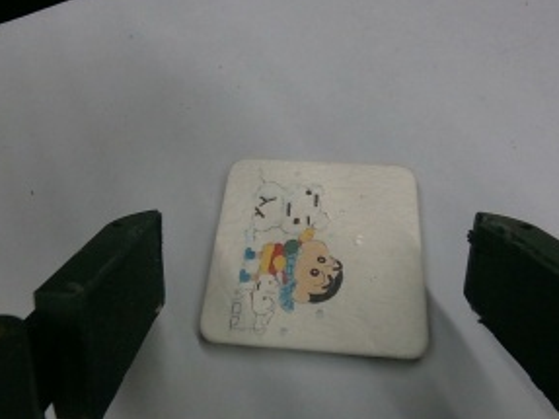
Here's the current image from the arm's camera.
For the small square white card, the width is 0.058 m.
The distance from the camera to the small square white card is 0.115 m.
